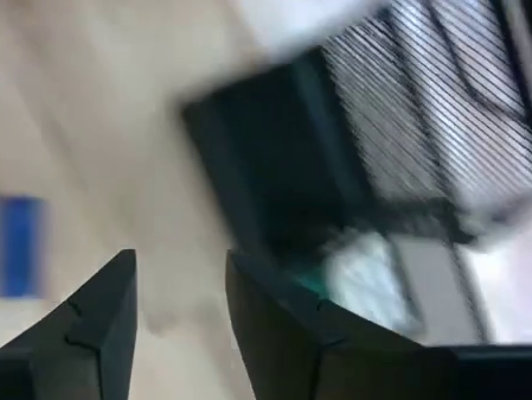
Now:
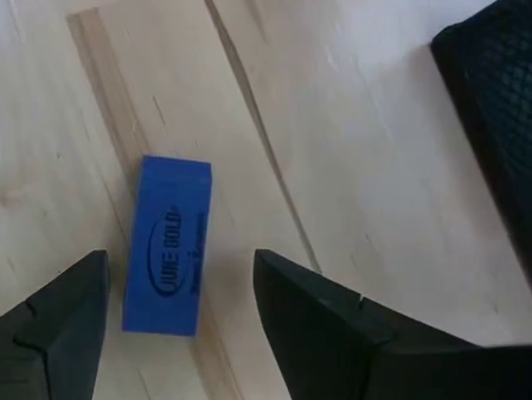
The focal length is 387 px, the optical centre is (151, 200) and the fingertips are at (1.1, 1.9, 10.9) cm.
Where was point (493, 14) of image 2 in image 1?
[222, 95]
